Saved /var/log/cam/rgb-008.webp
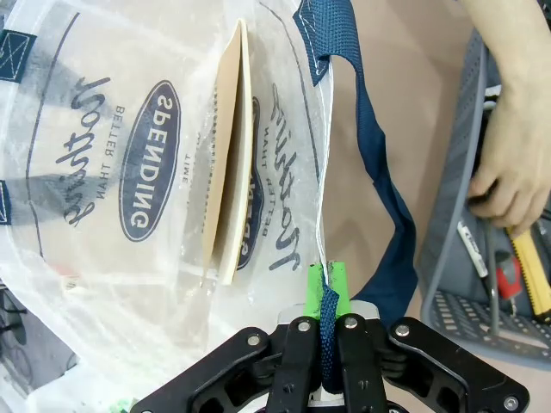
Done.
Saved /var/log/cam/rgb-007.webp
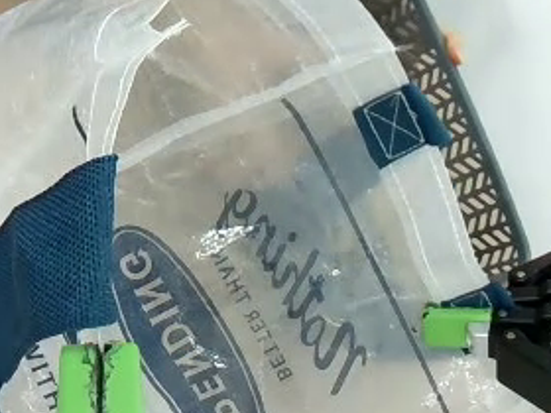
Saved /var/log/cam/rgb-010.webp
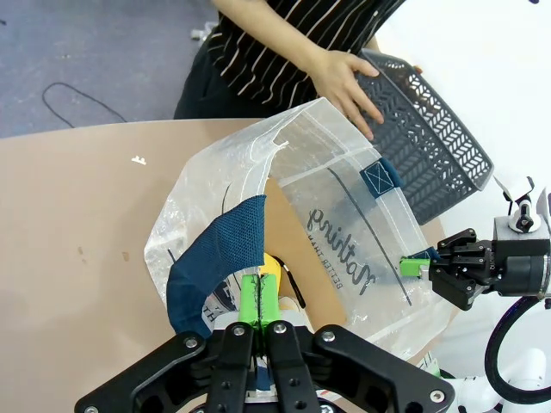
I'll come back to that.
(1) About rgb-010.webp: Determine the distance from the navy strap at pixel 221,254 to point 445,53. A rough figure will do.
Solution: 150 cm.
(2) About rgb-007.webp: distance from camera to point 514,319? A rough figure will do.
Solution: 33 cm.
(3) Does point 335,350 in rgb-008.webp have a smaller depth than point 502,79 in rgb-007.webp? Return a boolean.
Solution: True
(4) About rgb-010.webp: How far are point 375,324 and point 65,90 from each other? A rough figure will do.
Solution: 166 cm.
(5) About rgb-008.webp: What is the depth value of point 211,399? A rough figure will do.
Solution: 8 cm.
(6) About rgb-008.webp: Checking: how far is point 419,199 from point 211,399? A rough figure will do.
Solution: 29 cm.
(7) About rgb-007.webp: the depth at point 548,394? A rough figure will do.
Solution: 31 cm.
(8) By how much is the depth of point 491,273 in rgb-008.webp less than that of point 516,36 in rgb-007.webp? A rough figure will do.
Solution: 111 cm.
